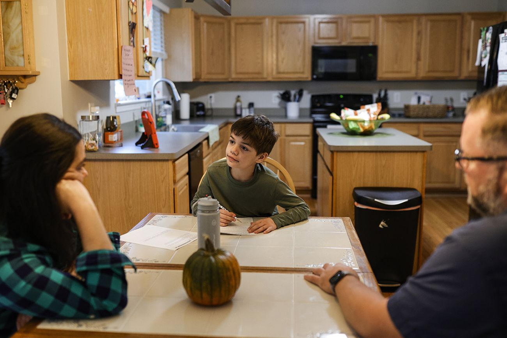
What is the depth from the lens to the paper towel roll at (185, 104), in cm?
560.2
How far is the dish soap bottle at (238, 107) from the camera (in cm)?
602.7
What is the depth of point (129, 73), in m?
3.008
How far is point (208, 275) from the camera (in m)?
1.055
